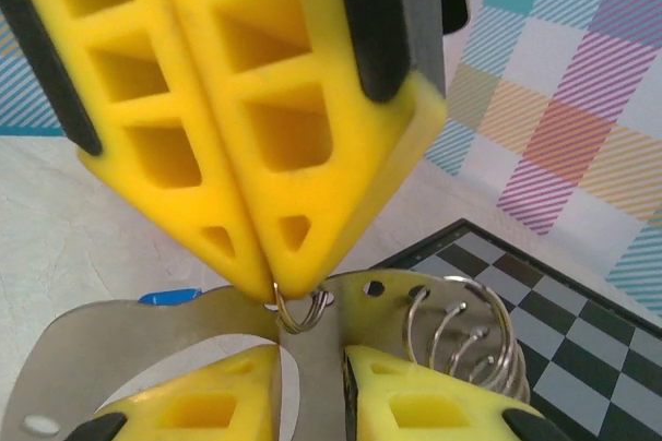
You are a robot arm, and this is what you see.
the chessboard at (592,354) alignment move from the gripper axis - right by 0.21 meters; down by 0.17 meters
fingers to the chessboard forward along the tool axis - 0.17 meters
